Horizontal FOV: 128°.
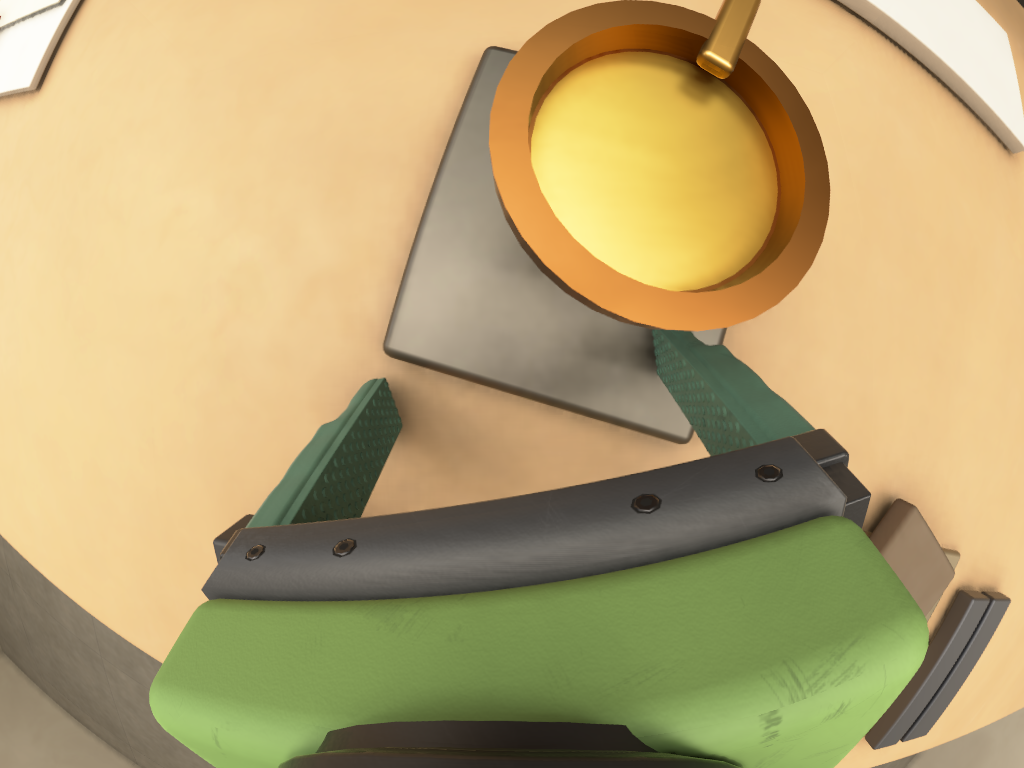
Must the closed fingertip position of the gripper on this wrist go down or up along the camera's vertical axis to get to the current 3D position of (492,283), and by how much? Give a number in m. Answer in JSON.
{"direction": "up", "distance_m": 0.037}

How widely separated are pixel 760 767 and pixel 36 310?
1.332 ft

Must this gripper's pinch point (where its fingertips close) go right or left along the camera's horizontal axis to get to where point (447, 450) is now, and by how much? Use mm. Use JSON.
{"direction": "left", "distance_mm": 33}

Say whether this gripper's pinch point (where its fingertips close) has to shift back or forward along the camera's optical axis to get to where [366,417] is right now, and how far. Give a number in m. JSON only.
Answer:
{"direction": "back", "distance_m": 0.025}

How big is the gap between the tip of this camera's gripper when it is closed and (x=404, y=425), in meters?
0.06

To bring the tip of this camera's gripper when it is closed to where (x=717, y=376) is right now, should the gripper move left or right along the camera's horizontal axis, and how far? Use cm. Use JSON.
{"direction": "right", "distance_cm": 5.3}

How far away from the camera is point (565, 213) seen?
3.39 inches

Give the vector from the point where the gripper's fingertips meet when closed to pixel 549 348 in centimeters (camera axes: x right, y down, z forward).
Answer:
(1.1, -1.1, -0.2)

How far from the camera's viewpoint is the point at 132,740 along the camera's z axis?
1158 millimetres

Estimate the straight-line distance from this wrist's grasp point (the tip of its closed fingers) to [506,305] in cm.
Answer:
2.9

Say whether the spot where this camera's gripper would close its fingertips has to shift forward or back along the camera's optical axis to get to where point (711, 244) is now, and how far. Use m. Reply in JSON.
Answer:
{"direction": "back", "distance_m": 0.099}

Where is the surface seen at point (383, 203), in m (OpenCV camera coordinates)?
(-0.058, -0.081, 0.190)

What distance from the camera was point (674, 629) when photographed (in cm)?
4.4

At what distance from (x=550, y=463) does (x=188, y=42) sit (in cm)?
32.5

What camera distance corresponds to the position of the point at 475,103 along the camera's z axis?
6.70 inches

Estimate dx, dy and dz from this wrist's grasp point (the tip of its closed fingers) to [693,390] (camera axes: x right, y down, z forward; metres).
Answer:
(0.052, 0.005, -0.052)

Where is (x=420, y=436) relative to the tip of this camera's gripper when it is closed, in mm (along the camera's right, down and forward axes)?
(-45, 27, 17)

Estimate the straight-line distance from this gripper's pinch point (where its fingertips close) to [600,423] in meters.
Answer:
0.04

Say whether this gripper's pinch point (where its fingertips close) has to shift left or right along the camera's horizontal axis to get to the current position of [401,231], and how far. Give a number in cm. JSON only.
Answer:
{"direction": "left", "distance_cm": 5.3}

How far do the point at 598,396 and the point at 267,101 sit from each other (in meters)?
0.22
